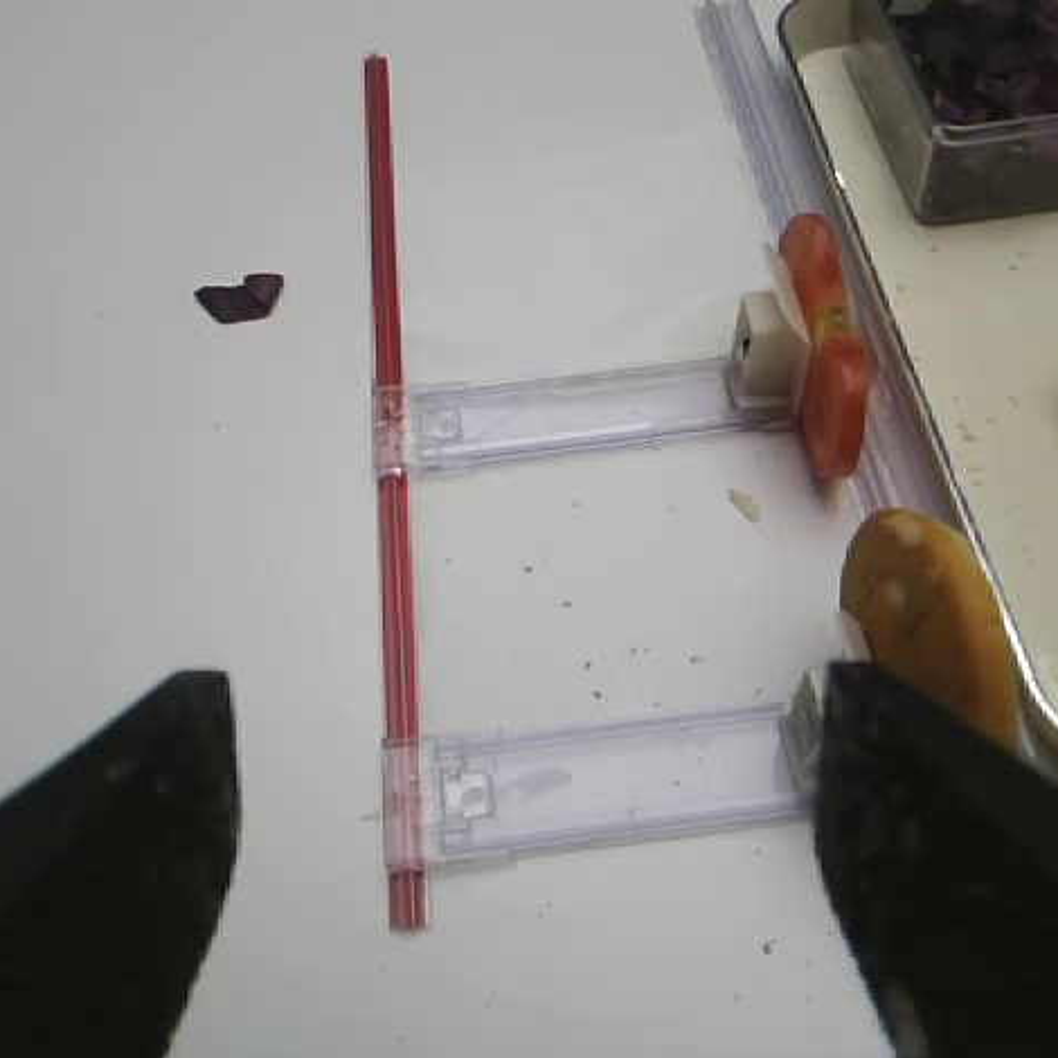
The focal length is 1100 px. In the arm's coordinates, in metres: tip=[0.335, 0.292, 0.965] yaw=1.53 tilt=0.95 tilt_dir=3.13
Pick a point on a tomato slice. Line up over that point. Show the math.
Tomato slice: at (836, 395)
Where the gripper would land: (548, 1024)
Error right in the image: about 0.094 m
Error up in the image: about 0.170 m
Image right, in the arm's axes = (cos(yaw), sin(yaw)) = (cos(1.53), sin(1.53)) = (0.041, 0.999)
Image up, in the arm's axes = (-sin(yaw), cos(yaw)) = (-0.999, 0.041)
Move = error right * image right + error up * image up = 0.094 * (0.041, 0.999) + 0.170 * (-0.999, 0.041) = (-0.166, 0.101) m
Goal = tip + move = (0.335, 0.292) + (-0.166, 0.101) = (0.169, 0.393) m
Length of the move = sqrt((-0.166)^2 + 0.101^2) = 0.194 m
Lined up already (within 0.02 m)? 0.194 >= 0.02, so no
